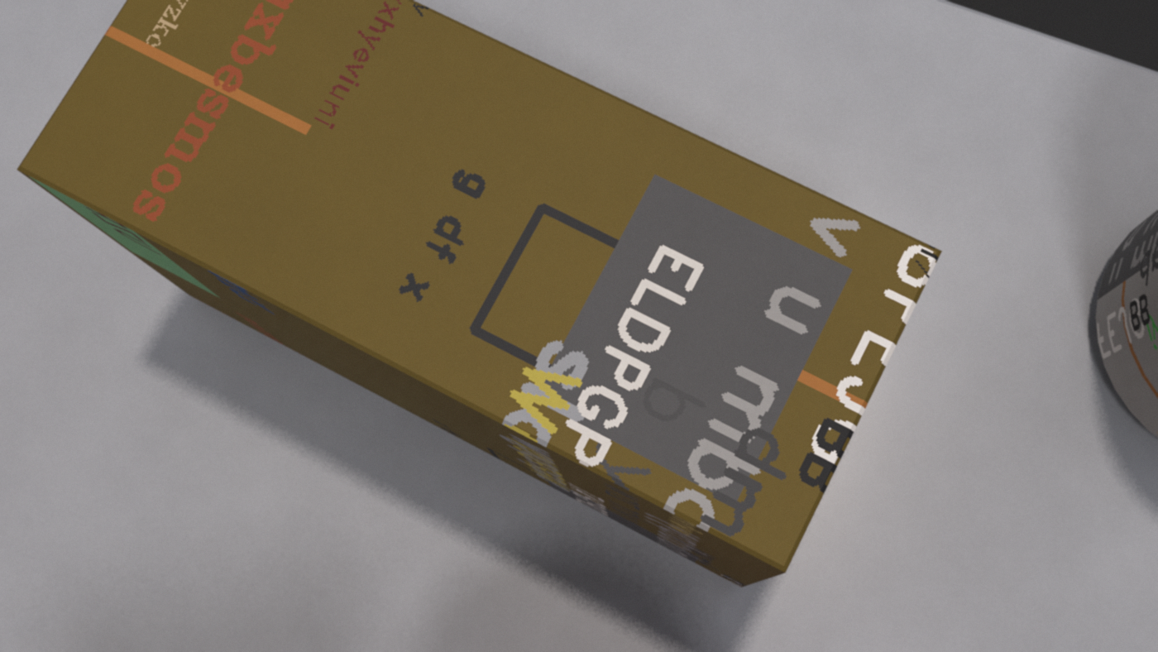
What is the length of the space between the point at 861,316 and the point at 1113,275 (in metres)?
0.11

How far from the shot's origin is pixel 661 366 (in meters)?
0.22

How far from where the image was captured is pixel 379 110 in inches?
9.14

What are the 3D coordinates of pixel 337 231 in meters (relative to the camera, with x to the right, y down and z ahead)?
(-0.043, -0.017, 0.227)

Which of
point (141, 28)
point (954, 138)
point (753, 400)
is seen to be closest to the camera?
point (753, 400)

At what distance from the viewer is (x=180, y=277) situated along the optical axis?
0.919 ft

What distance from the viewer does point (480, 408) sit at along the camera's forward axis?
0.22 metres

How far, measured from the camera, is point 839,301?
0.22 meters

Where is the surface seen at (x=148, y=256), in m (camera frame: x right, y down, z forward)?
(-0.092, -0.015, 0.271)

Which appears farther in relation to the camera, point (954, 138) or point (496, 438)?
point (954, 138)

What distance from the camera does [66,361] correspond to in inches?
12.69

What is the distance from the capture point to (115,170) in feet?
0.76

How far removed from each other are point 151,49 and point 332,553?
130 mm

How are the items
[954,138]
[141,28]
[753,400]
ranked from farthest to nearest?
[954,138], [141,28], [753,400]

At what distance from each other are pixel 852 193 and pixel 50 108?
214 millimetres

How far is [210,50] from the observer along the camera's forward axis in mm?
237

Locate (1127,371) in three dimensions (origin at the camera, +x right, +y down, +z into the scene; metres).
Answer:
(0.127, 0.011, 0.293)

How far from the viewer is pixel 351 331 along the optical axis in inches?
8.78

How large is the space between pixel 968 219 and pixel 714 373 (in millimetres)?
131

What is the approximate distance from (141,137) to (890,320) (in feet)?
0.46

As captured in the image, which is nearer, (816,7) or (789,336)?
(789,336)

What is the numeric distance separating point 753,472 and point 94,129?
5.34 inches

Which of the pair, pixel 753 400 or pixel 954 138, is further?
pixel 954 138
